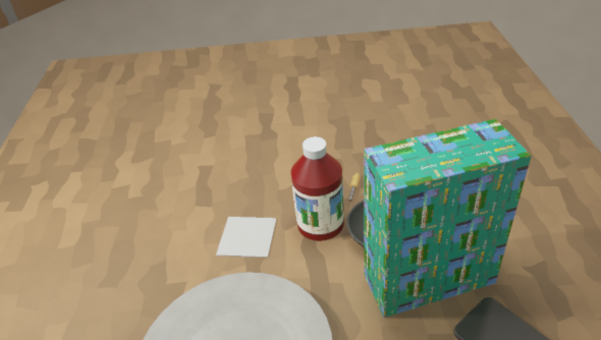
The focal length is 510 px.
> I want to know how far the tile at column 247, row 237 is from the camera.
0.744 metres
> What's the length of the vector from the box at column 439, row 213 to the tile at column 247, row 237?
0.318 metres
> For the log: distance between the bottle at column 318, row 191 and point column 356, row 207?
0.097 metres
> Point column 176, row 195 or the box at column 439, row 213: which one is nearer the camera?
the box at column 439, row 213
